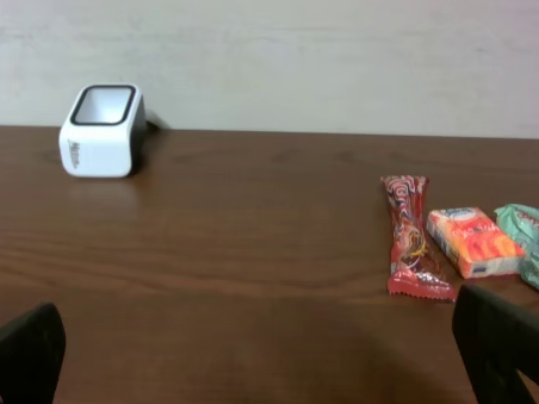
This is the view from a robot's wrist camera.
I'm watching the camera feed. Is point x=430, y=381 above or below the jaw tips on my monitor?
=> below
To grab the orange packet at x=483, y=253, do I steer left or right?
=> right
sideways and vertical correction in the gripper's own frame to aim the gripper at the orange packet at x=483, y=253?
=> 0.200m to the right; 0.116m down
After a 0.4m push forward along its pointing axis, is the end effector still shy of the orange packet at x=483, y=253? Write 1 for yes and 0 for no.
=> 0
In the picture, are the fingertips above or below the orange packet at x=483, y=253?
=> below
